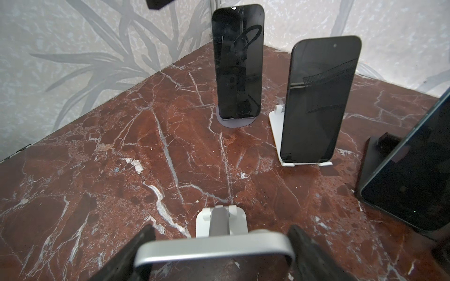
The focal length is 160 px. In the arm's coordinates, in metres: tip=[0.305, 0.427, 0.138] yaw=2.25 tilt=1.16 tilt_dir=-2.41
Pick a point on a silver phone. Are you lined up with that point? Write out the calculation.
Silver phone: pixel (214, 248)
Where the gripper would land if it went straight down: (229, 256)
Error right in the picture ≈ 0.003 m
Error up in the picture ≈ -0.011 m, ignoring height (the point only appears above the landing spot because of the viewpoint)
Picture right, in the arm's axes = (cos(yaw), sin(yaw)) = (cos(2.25), sin(2.25)) = (-0.628, 0.778)
Picture up, in the arm's axes = (-sin(yaw), cos(yaw)) = (-0.778, -0.628)
Move = error right × picture right + error up × picture up = 0.003 × (-0.628, 0.778) + (-0.011) × (-0.778, -0.628) = (0.007, 0.009) m
New position = tip + move = (0.305, 0.427) + (0.007, 0.009) = (0.312, 0.436) m
Length of the move = √(0.007² + 0.009²) = 0.011 m
Lined up (within 0.02 m)? 0.011 < 0.02, so yes
